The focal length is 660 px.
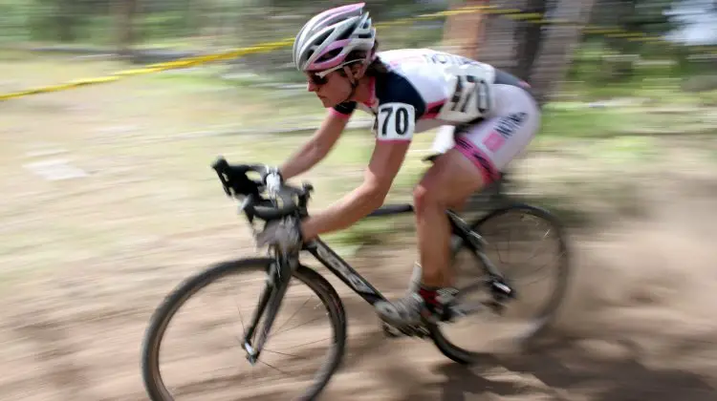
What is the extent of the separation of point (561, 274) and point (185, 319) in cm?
206

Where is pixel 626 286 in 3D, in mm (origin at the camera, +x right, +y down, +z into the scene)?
(1666, 537, 4121)

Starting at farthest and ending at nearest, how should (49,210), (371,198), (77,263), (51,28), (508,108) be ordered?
(51,28)
(49,210)
(77,263)
(508,108)
(371,198)

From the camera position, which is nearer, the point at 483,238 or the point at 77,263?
the point at 483,238

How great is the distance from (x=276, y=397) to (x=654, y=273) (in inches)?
102

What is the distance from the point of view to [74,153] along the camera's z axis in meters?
6.21

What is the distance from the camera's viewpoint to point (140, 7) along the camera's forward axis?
37.0ft

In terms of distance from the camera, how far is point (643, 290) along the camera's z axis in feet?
13.4

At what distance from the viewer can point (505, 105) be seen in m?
3.12

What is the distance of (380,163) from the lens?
2.62m

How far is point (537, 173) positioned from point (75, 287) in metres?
3.58

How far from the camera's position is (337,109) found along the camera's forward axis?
309 centimetres

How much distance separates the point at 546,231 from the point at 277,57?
19.0 ft

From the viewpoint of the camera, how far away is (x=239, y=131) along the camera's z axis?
22.7 ft

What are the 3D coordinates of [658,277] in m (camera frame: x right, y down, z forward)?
(1.91, 0.49, 4.22)

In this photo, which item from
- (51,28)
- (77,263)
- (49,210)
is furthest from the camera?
(51,28)

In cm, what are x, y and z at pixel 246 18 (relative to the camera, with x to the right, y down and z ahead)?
(-151, -245, 891)

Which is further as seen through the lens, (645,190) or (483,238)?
(645,190)

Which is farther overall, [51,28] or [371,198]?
[51,28]

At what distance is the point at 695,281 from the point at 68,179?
15.8 ft

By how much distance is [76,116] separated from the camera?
24.1ft

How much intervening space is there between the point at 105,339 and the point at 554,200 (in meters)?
3.24

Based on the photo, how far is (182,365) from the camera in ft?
10.6
